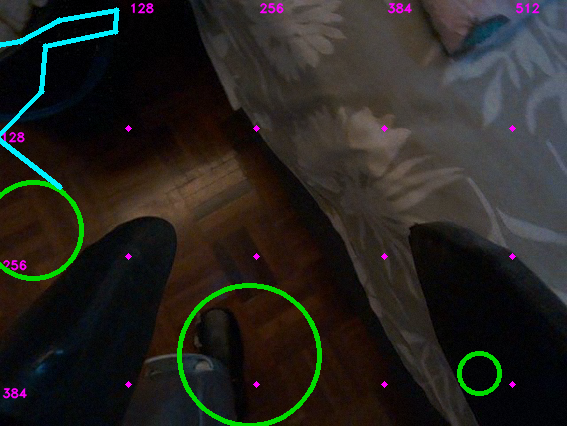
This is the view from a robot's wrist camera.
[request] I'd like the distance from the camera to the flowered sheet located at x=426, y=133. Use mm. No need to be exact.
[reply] Approximately 251 mm
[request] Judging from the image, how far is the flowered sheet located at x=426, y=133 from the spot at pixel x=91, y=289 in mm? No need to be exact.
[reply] Approximately 240 mm
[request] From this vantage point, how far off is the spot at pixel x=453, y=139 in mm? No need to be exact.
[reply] Approximately 247 mm
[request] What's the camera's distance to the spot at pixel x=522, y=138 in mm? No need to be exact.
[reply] Approximately 244 mm
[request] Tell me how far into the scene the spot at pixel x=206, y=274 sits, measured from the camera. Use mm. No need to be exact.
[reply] Approximately 674 mm
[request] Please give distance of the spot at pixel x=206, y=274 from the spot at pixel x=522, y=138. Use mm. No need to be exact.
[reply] Approximately 556 mm
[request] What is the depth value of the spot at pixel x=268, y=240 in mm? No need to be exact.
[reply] Approximately 684 mm
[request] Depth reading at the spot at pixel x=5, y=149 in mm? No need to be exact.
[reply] Approximately 688 mm
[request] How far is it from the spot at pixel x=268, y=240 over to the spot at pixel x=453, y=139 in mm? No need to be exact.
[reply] Approximately 473 mm
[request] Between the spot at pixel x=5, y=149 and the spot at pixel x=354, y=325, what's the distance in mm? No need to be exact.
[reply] Approximately 745 mm
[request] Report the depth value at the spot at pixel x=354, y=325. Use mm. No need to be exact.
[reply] Approximately 668 mm
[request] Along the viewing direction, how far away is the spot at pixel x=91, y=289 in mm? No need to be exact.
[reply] Approximately 64 mm
